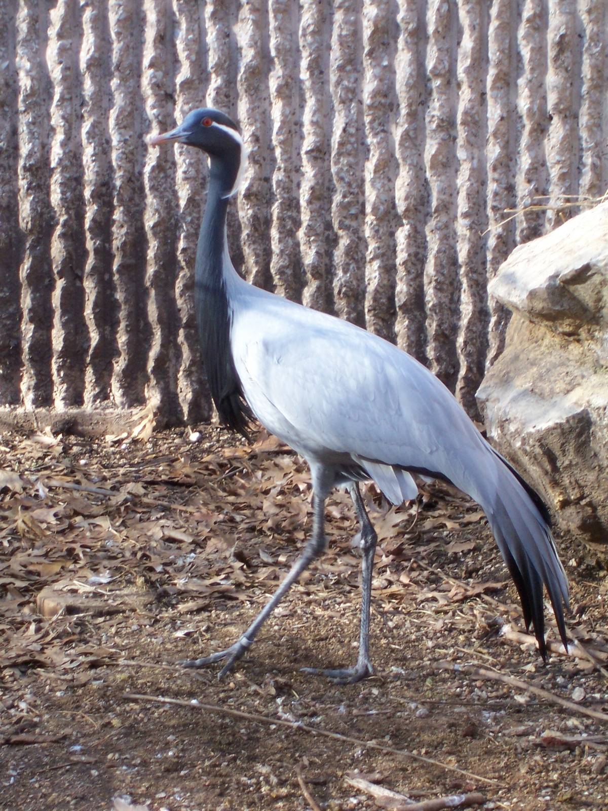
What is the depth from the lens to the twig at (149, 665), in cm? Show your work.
Edges: (118, 662), (179, 668)
Actual span across the line of sight ≈ 9.1 cm
Span in pixels = √((179 - 118)² + (668 - 662)²) = 61 px
Focal length ≈ 4090 px
Distance = focal length · actual span / span in pixels = 4090 · 9.1 / 61 = 610.1 cm
